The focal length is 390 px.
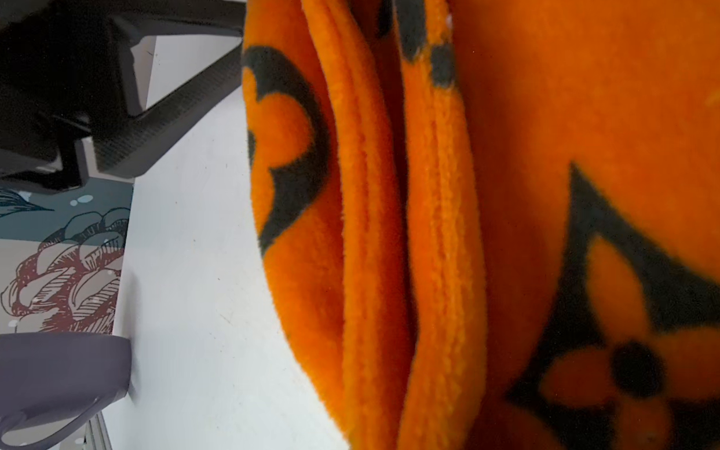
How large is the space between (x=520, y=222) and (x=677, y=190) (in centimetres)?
2.9

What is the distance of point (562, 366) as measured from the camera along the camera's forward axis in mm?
75

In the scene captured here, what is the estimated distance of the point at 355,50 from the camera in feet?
0.327

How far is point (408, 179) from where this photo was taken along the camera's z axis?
0.090m

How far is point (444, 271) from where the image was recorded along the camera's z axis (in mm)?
76

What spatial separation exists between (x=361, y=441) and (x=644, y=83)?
0.263 feet

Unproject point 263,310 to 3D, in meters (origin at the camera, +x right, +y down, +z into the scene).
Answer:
(-0.050, 0.043, 0.217)

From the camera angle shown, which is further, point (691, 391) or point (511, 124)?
point (511, 124)

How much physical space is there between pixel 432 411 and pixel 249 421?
0.177 m

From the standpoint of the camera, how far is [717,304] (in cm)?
5.7

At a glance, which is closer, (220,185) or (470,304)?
(470,304)

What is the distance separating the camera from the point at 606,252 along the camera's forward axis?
0.069 m

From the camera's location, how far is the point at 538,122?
8.0 centimetres

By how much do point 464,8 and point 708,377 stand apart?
9.0 cm

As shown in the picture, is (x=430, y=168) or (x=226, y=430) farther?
(x=226, y=430)

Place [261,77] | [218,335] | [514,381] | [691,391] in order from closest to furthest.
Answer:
[691,391], [514,381], [261,77], [218,335]

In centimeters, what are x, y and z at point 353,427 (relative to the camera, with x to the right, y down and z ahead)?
(-0.1, 3.6, 7.5)

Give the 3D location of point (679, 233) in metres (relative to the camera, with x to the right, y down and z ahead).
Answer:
(0.054, 0.001, 0.061)

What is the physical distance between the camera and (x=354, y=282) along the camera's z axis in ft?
0.275

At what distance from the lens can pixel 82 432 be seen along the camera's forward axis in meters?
0.568

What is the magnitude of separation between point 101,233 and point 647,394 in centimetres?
66.1

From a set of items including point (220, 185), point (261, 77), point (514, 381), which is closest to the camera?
point (514, 381)

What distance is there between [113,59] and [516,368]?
0.162 m
